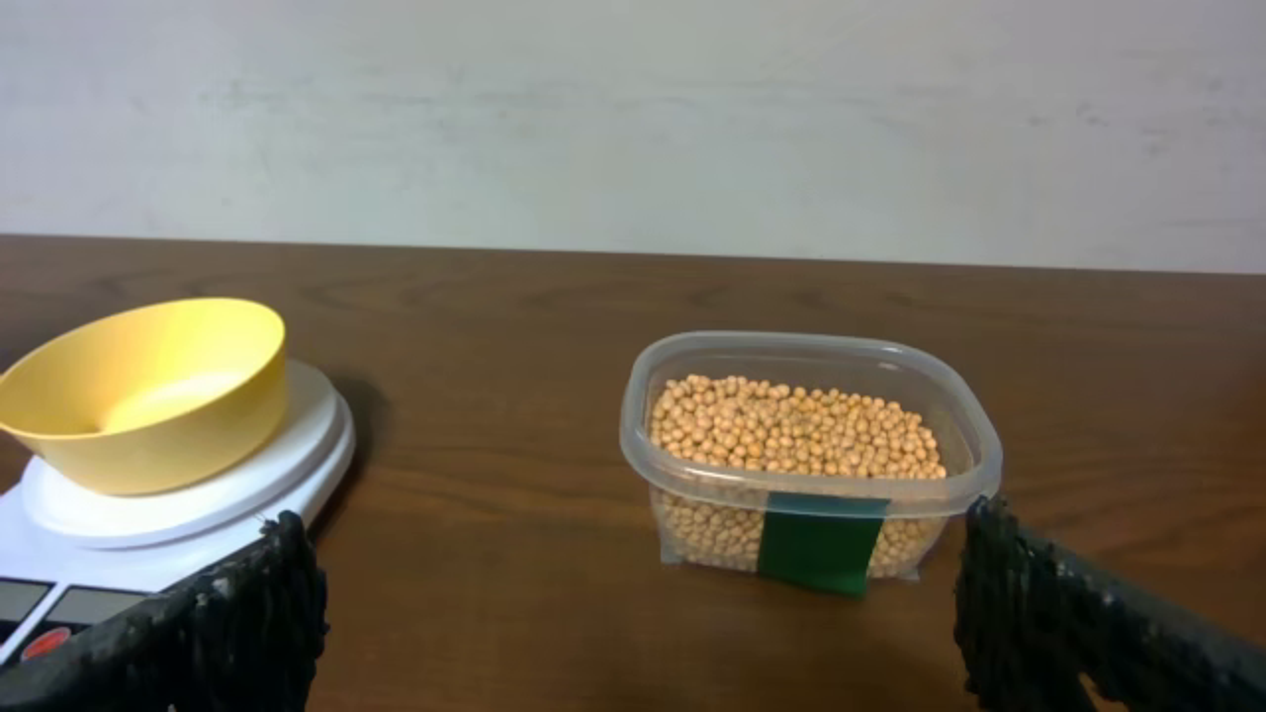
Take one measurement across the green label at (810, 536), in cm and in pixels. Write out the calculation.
Physical size ≈ 4.6 cm
Edge pixels: (764, 528), (873, 549)
Apparent size = √((873 − 764)² + (549 − 528)²) = 111 px
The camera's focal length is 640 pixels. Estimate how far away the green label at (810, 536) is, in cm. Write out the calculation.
Distance = focal length × physical size / apparent size = 640 × 4.6 / 111 = 26.5 cm
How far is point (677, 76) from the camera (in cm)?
52.5
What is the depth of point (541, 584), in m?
0.299
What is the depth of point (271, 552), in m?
0.085
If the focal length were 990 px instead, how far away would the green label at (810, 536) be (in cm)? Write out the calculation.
Distance = focal length × physical size / apparent size = 990 × 4.6 / 111 = 41.0 cm
